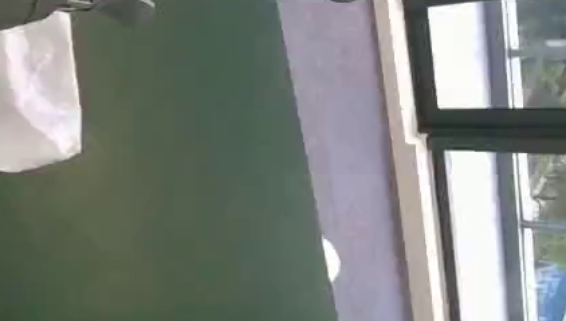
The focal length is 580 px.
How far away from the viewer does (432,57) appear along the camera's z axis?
8.589ft

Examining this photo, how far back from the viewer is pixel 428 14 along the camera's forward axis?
256.2 cm

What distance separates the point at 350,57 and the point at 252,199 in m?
1.715

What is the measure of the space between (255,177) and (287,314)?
0.166 meters

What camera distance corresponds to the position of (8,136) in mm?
205

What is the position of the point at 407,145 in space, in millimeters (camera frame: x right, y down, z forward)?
(526, -68, 2571)

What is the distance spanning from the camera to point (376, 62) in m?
2.436

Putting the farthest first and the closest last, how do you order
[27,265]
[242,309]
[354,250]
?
[354,250] > [242,309] > [27,265]

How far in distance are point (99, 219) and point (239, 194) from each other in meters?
0.183

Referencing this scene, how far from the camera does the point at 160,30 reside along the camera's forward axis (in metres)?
0.470

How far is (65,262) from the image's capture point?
0.392 m

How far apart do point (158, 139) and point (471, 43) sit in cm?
231.6

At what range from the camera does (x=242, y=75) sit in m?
0.574

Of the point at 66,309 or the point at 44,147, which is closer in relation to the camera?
the point at 44,147

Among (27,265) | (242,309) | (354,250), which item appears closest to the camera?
(27,265)

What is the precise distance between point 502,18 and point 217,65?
2206mm

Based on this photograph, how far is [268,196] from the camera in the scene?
62.0 cm

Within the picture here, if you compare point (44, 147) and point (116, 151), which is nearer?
point (44, 147)

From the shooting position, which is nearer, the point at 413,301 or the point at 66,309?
the point at 66,309

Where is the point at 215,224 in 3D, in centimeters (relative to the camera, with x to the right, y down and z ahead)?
(-6.6, 6.0, 54.2)

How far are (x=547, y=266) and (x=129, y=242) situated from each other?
277.9 cm

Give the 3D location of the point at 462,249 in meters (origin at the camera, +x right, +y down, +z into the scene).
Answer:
(0.858, 0.428, 2.939)

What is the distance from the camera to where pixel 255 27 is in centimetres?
59.2
